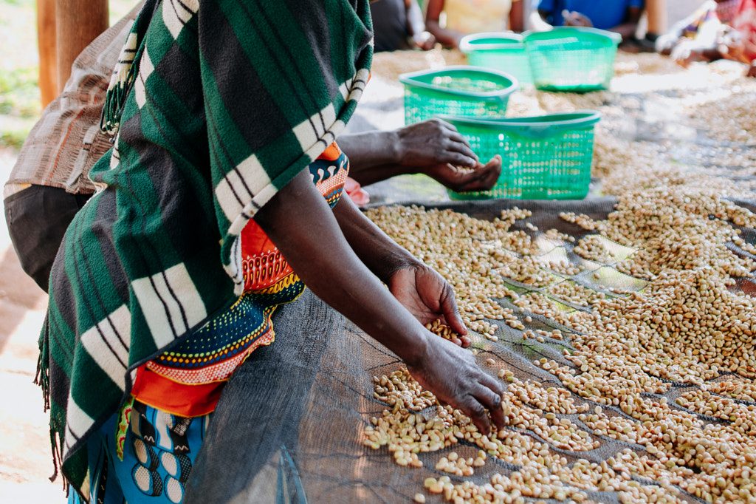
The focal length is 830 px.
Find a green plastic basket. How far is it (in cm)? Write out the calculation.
Position in the image: (534, 154)
Opposite edges: (443, 118), (593, 156)
Size in the image = √((593 - 443)² + (156 - 118)²) = 155 px
Real size ≈ 31.0 cm
Depth = focal length · real size / size in the image = 830 · 31.0 / 155 = 166.0 cm
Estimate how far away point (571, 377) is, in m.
1.132
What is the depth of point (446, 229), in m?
1.536
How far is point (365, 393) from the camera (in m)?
1.040
